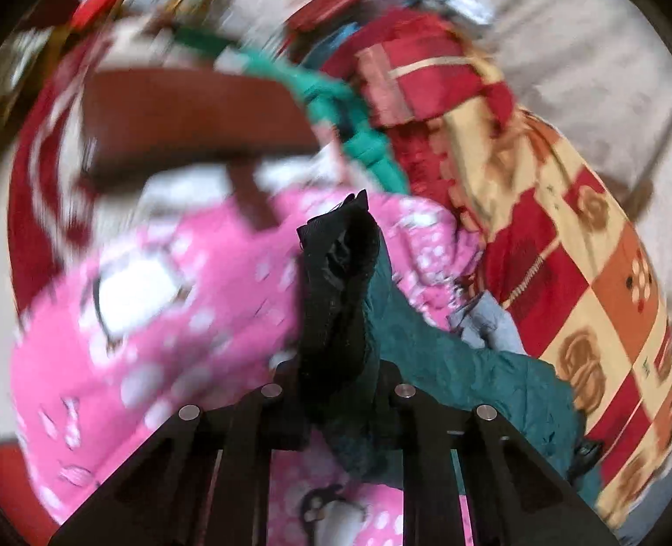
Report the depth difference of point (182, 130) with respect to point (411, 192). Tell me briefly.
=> Close to -0.199 m.
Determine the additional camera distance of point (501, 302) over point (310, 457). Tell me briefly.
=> Something like 0.280 m.
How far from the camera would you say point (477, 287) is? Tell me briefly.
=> 0.387 m.
